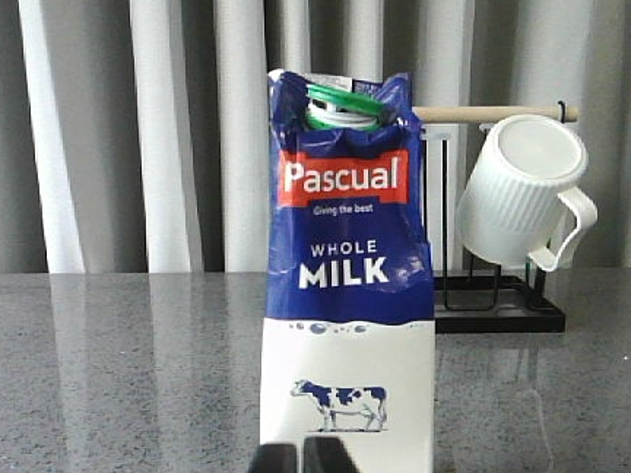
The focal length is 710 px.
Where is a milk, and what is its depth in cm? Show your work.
Location: (348, 311)
Opposite edges: (266, 307), (432, 311)
Span in pixels = √((432 − 266)² + (311 − 307)²) = 166 px
True span ≈ 6.5 cm
Distance from the camera = focal length × true span ÷ span in pixels = 710 × 6.5 ÷ 166 = 27.8 cm
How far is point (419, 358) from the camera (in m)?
0.282
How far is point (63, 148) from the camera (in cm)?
72.2
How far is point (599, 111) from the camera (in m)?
0.753
